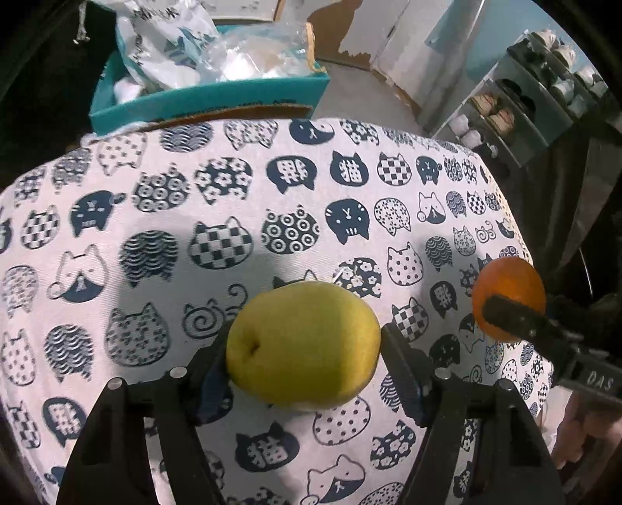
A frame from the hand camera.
What distance separates the spot at (399,122) from the camera?

1029 millimetres

Quick one: depth of the spot at (483,143)?

700 millimetres

Estimate depth: the spot at (450,259).

214 millimetres

Can you tell how far the spot at (167,129) is from the camera?

134 millimetres

Would you say the spot at (377,353) or the spot at (396,294) is farther from the camera?

the spot at (396,294)

